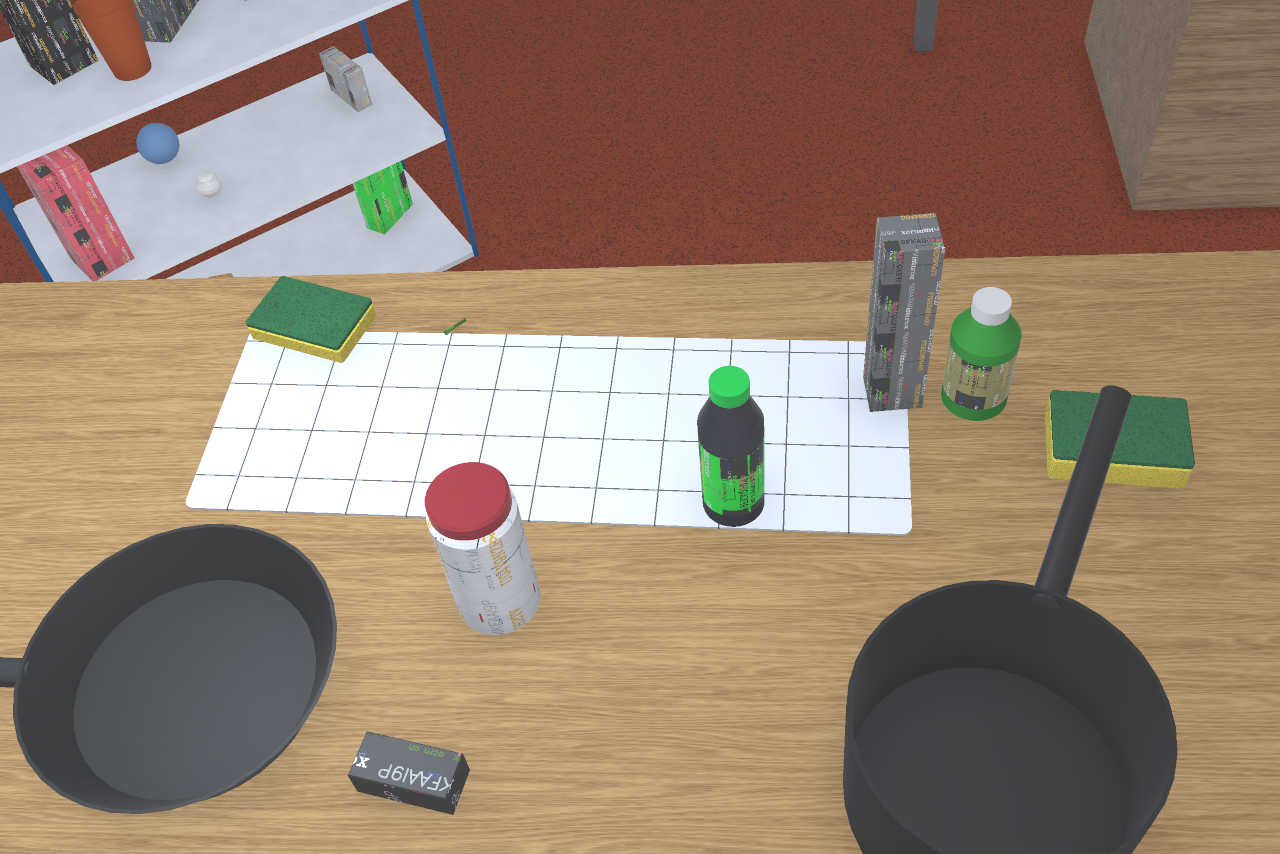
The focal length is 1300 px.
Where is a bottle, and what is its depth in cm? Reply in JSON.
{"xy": [731, 450], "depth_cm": 96.8}
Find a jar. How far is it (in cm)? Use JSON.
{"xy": [482, 547], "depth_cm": 90.5}
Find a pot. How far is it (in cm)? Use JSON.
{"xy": [1010, 708], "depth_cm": 92.9}
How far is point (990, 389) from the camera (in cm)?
106.6
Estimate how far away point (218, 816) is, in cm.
92.9
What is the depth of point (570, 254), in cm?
231.5
